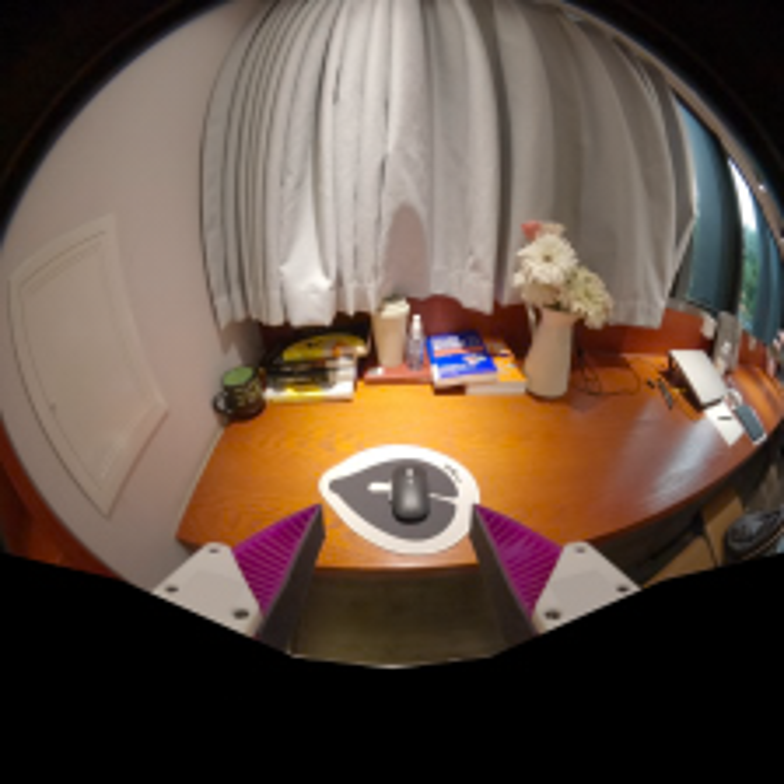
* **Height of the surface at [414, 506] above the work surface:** 3 cm
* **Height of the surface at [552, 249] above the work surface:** 35 cm
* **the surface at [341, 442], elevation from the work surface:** 0 cm
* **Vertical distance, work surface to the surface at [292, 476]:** 0 cm
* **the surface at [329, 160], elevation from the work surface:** 51 cm
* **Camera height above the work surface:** 42 cm
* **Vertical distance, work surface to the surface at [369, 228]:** 36 cm
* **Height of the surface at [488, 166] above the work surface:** 50 cm
